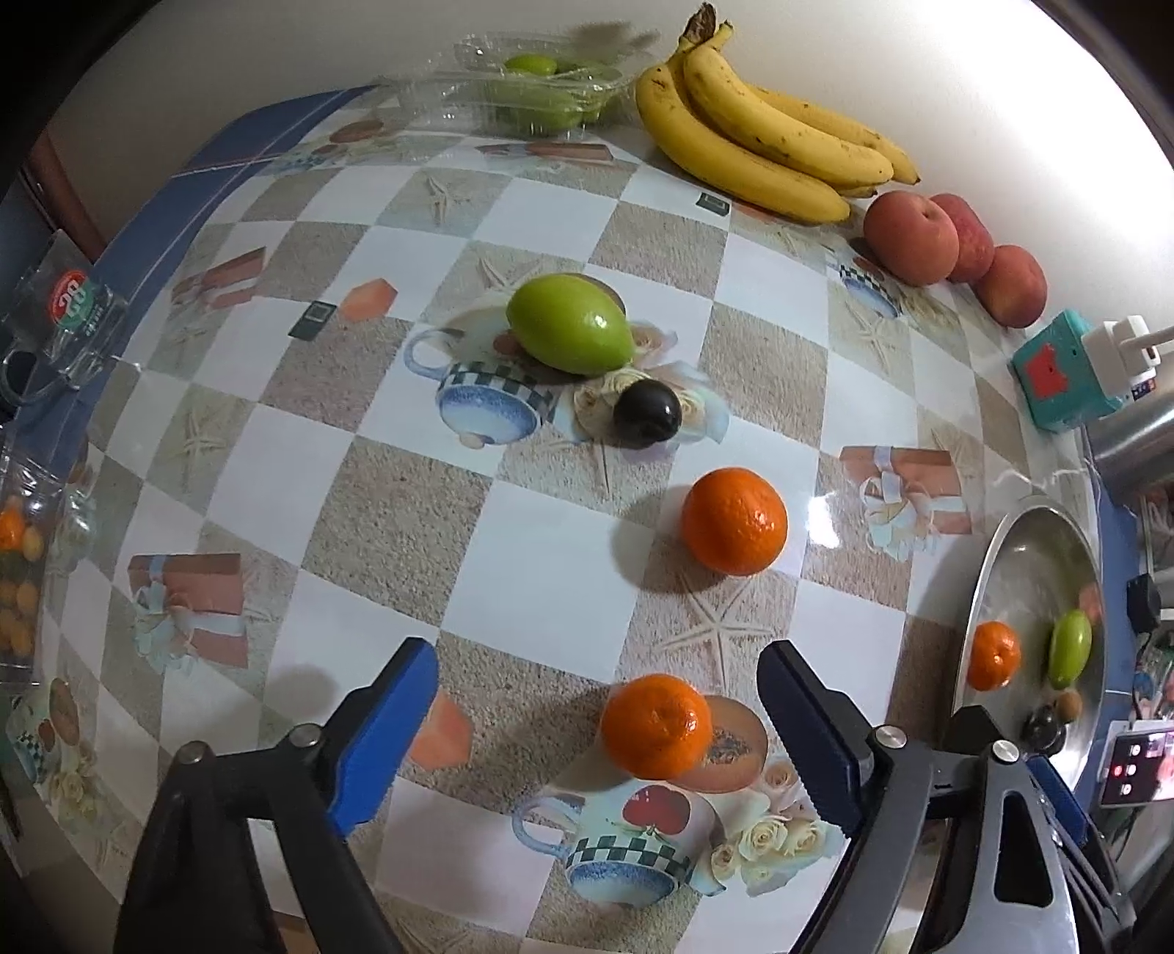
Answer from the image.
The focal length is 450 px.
the dark fruit seen at (x=646, y=415) width across (metres) = 0.027
the green fruit seen at (x=564, y=319) z distance from camera (metres) = 0.159
Euclidean the green fruit seen at (x=564, y=319)–the dark fruit seen at (x=646, y=415) (metres) = 0.048
